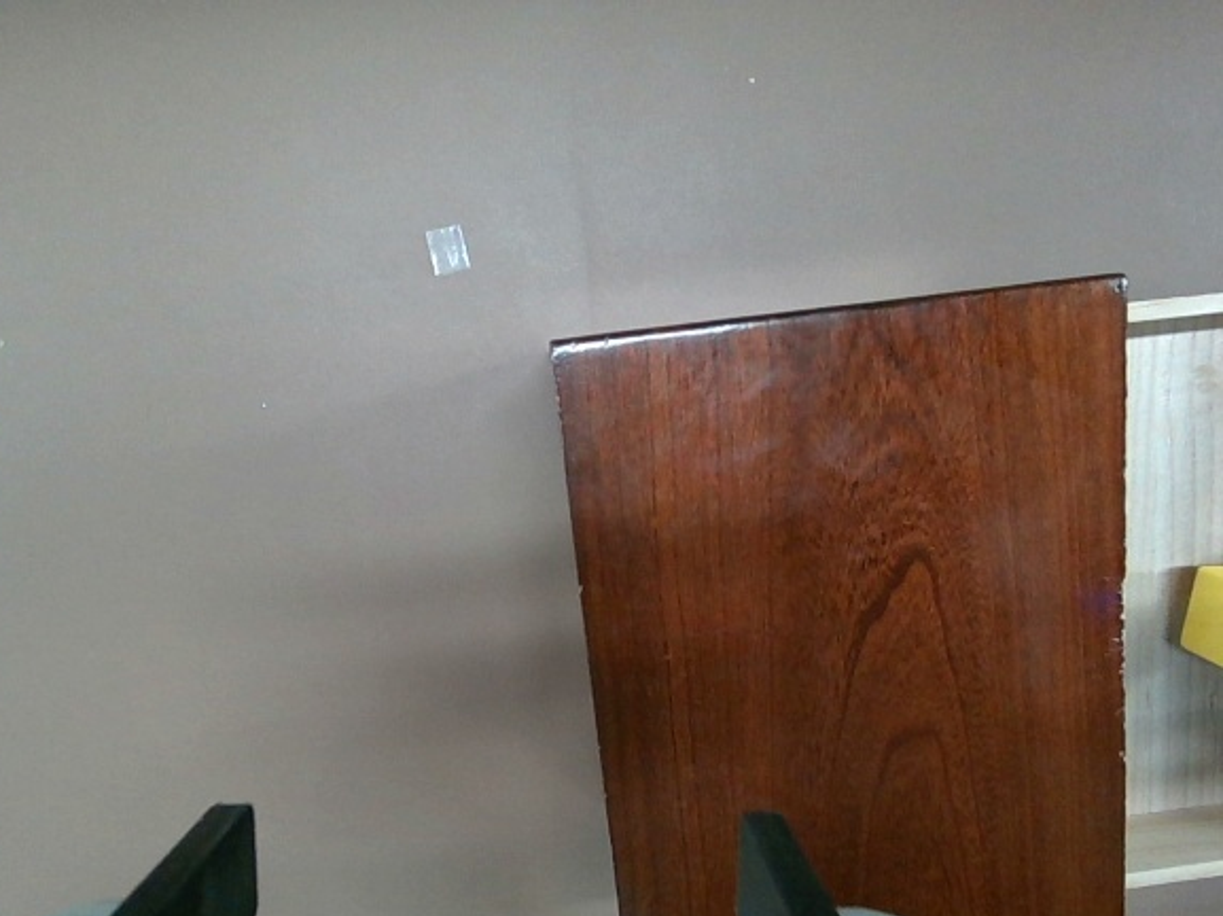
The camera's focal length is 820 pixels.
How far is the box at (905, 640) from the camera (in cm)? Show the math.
True span: about 25.3 cm
Opposite edges: (592, 677), (1123, 615)
Span in pixels = sqrt((1123 - 592)^2 + (677 - 615)^2) = 535 px
Distance = focal length * true span / span in pixels = 820 * 25.3 / 535 = 38.8 cm
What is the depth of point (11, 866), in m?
0.627
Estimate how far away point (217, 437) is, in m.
0.574
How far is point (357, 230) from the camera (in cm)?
55.1
